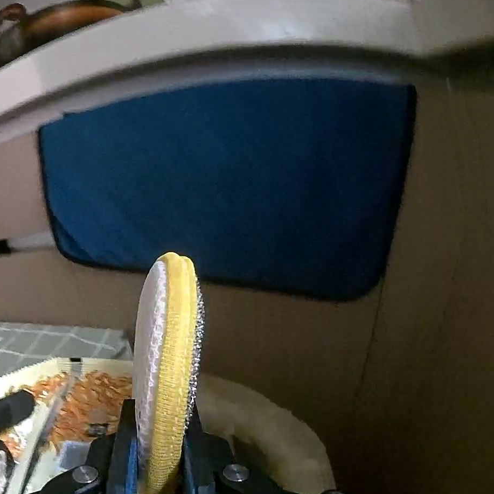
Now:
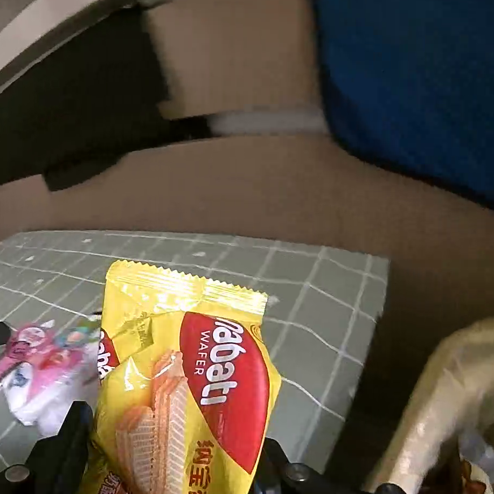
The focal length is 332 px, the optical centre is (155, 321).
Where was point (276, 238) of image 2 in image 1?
[48, 323]
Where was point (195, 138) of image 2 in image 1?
out of view
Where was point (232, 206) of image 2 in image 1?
[20, 302]
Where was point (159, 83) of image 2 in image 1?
out of view
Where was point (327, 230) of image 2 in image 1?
[77, 313]
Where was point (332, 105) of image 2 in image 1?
[55, 229]
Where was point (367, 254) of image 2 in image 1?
[106, 328]
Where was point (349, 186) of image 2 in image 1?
[81, 282]
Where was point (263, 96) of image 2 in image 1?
[21, 225]
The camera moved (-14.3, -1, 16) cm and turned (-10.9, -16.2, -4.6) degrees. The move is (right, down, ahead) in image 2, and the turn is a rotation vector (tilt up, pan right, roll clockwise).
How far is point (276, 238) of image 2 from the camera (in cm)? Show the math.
In image 1: (48, 323)
Lens distortion: too large to triangulate
Depth ≈ 32.6 cm
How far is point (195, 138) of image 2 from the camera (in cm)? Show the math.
In image 1: out of view, so can't triangulate
Depth ≈ 31.4 cm
